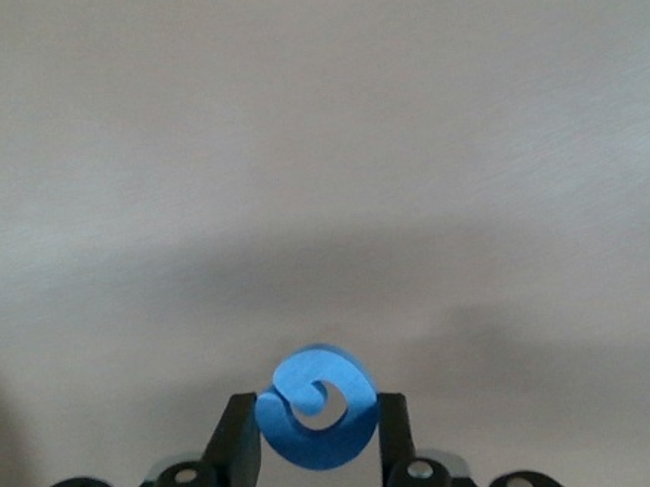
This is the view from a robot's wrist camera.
<question>More than 5.9 cm wide: is that true of the curled blue letter? Return JSON.</question>
<answer>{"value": false}</answer>
